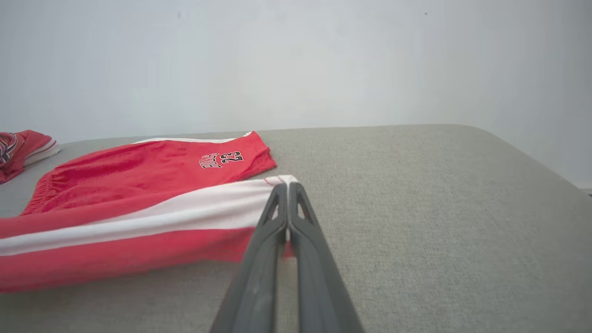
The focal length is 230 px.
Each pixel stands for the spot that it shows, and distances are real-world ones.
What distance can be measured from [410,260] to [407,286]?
2.6 cm

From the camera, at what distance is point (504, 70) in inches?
21.77

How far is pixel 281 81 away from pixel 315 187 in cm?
44.5

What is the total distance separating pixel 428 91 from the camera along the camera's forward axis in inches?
23.50

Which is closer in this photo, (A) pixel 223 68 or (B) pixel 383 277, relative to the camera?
(B) pixel 383 277

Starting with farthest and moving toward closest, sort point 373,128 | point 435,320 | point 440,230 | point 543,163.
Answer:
point 543,163
point 373,128
point 440,230
point 435,320

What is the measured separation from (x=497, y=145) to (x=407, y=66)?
30.9cm

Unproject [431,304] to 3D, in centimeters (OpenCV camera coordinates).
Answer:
(10.3, 9.2, 17.0)

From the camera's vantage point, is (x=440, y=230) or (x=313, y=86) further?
(x=313, y=86)

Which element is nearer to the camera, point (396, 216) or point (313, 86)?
point (396, 216)

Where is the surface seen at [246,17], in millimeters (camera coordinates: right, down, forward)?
(-125, -416, 554)

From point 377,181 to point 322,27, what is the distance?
0.464 m

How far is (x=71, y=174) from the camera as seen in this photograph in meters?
0.303

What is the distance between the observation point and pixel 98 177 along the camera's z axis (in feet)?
0.985

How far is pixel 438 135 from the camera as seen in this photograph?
0.421 metres

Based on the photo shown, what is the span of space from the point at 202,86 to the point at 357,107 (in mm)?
449

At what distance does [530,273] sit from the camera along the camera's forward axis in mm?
180

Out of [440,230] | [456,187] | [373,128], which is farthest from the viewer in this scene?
[373,128]

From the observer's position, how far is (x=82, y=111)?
2.372 ft

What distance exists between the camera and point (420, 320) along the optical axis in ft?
0.531

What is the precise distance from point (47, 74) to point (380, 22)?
1.001m

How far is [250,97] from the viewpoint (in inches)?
25.60

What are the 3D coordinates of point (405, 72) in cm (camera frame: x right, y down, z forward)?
(28.4, -29.1, 58.1)
